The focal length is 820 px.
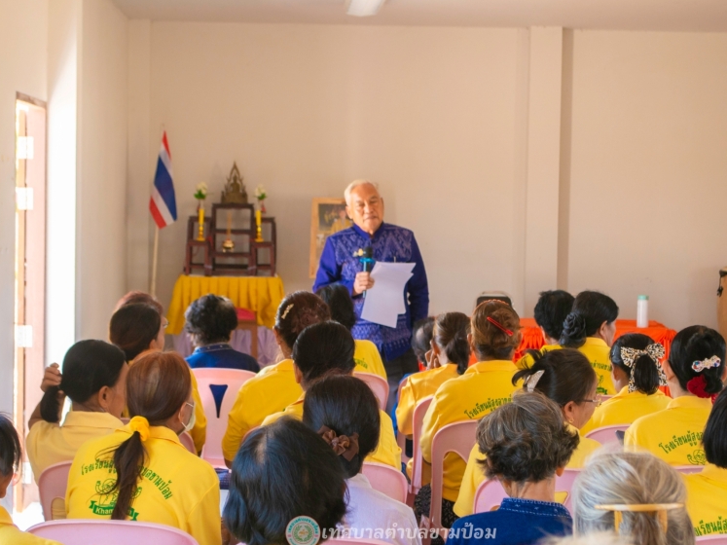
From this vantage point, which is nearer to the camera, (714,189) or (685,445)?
(685,445)

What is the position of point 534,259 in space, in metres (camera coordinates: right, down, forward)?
(1.39, -0.11, 6.64)

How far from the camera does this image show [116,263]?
5.98 metres

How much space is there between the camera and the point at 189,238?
6231mm

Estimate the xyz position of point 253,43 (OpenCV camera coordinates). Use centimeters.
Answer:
(-87, -182, 654)

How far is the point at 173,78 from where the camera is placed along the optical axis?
21.4 feet

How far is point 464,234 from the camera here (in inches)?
264

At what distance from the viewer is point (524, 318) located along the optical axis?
636cm

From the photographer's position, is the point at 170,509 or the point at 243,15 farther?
the point at 243,15

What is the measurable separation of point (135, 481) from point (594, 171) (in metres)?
5.56

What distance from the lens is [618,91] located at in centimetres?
670

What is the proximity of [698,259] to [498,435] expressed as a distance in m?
5.55

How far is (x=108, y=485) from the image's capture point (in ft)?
6.36

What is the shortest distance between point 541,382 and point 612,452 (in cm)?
116

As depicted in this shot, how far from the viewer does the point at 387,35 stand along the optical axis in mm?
6572

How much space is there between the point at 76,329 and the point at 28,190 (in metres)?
0.83

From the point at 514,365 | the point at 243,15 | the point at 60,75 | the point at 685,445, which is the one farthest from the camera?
the point at 243,15

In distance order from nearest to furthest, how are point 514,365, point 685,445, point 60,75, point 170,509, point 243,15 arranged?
1. point 170,509
2. point 685,445
3. point 514,365
4. point 60,75
5. point 243,15

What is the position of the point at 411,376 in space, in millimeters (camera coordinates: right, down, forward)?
(193, 418, 3317)

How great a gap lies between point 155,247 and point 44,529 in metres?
4.56

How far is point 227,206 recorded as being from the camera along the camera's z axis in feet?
20.7

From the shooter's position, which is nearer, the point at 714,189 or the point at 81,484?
the point at 81,484

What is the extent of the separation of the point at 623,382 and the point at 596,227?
3.88m
